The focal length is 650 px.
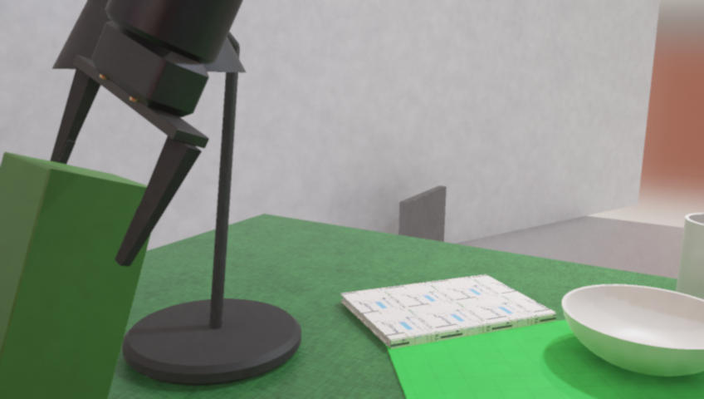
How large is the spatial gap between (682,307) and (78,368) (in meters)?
0.546

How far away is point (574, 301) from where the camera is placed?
63.4cm

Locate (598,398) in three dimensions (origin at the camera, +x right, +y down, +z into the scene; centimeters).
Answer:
(19.9, 16.0, 52.2)

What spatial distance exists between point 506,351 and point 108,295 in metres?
0.382

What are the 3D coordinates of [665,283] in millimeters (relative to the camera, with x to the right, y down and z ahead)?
(391, 104, 808)

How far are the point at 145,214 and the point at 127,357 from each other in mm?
291

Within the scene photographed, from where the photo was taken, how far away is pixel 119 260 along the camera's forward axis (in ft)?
1.075

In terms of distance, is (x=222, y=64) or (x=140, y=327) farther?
(x=140, y=327)

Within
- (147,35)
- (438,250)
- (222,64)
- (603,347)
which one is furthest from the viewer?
(438,250)

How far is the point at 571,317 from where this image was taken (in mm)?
573

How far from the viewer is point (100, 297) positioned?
357mm

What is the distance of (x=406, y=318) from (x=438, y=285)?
0.110 meters

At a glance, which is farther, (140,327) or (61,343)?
(140,327)

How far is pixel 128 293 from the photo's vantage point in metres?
0.371

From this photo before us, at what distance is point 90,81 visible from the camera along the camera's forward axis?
1.215ft

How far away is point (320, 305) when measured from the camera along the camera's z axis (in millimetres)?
719

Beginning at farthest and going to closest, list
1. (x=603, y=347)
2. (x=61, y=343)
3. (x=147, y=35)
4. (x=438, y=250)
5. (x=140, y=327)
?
1. (x=438, y=250)
2. (x=140, y=327)
3. (x=603, y=347)
4. (x=61, y=343)
5. (x=147, y=35)

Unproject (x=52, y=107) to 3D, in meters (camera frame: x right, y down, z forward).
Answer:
(-1.192, -0.365, 2.580)

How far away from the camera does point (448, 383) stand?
1.782 ft

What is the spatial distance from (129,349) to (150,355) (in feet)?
0.086

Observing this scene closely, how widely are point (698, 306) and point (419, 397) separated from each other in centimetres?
30.0

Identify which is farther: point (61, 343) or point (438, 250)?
point (438, 250)

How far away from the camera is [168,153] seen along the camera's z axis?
0.315 meters
